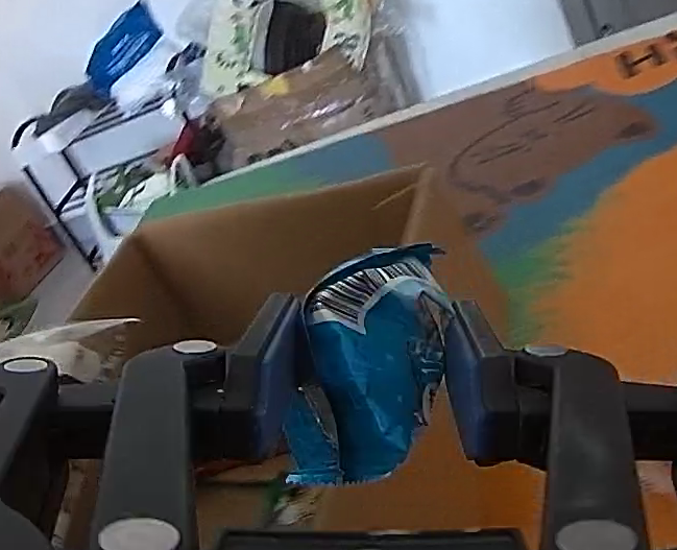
- I'm trying to figure out if the spot at (499, 213) or the spot at (371, 31) is closer to the camera. Which?
- the spot at (499, 213)
- From this vantage point, how far off is the spot at (224, 154) in cm?
- ~211 centimeters
- Taking the spot at (258, 43) as the closer one, how much farther is the spot at (107, 29) in cm?
- ~39 centimeters
- Say the depth of the spot at (98, 85). Give it in cm.
- ~201 centimeters
